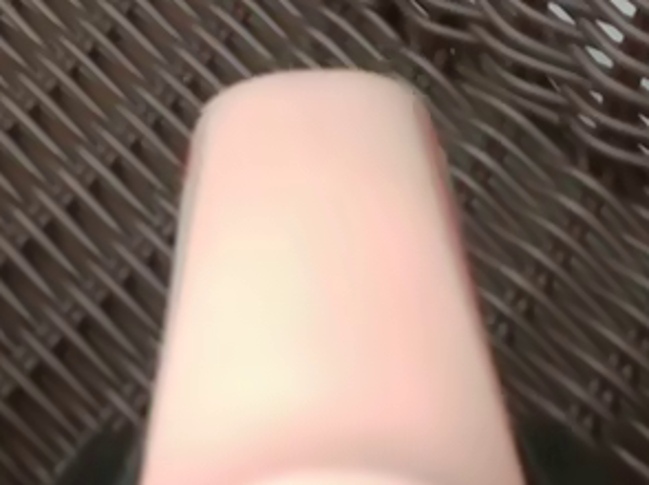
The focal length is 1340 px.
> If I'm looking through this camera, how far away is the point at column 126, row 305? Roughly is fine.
293 millimeters
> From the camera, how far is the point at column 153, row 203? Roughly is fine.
302 millimeters
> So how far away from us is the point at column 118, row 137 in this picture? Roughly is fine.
308 millimeters
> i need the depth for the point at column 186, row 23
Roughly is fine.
321 millimeters
